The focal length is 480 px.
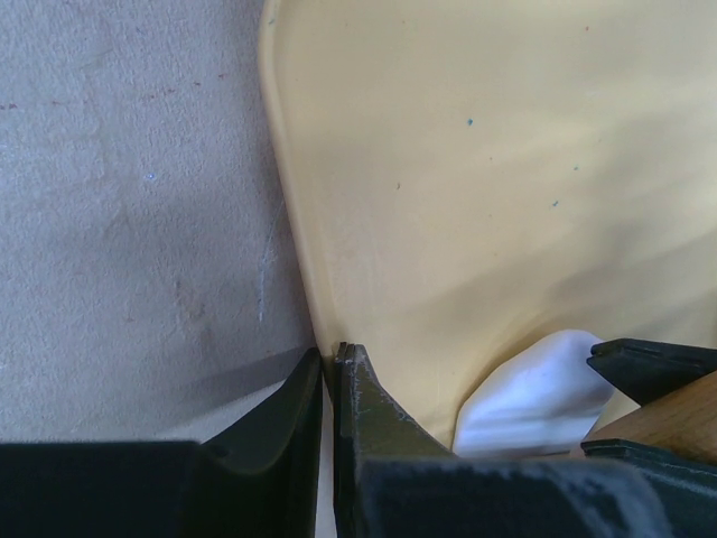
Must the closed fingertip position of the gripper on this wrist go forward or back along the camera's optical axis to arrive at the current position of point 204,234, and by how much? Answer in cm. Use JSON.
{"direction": "back", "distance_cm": 2.3}

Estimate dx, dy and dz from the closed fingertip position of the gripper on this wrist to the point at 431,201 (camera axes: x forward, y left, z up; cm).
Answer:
(0.3, -2.9, 4.7)

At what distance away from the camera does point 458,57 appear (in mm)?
139

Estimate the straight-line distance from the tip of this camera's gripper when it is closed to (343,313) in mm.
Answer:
12

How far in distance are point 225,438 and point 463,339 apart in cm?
11.2

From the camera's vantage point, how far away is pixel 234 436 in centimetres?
8.1

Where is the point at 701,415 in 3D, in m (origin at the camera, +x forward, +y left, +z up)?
(0.129, -0.094, -0.040)

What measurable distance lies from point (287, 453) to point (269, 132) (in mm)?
82

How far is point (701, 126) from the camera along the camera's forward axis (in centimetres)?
19.7

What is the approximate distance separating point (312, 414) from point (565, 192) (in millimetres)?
130

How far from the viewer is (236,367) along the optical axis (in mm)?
141

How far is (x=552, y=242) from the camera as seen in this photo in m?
0.179

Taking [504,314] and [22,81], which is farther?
[504,314]

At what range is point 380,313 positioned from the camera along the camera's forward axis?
15.5cm

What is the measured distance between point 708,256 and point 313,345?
203mm

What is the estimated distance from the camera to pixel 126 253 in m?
0.119

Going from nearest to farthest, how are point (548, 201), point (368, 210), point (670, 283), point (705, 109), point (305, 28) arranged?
1. point (305, 28)
2. point (368, 210)
3. point (548, 201)
4. point (705, 109)
5. point (670, 283)

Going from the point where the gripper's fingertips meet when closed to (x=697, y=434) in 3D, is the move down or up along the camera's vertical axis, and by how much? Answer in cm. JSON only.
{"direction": "down", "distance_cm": 2.0}

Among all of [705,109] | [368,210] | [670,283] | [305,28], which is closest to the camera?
[305,28]

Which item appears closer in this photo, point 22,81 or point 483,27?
point 22,81

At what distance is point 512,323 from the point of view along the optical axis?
0.183m

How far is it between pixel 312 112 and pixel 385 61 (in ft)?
0.083

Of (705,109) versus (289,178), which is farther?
(705,109)

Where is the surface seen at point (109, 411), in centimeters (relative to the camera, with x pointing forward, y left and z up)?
(12.9, 6.7, -3.9)

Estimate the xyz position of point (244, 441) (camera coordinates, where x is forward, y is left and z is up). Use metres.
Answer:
(0.079, 0.019, -0.028)

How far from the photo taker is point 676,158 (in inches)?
7.71

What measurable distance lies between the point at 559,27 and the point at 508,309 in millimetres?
96
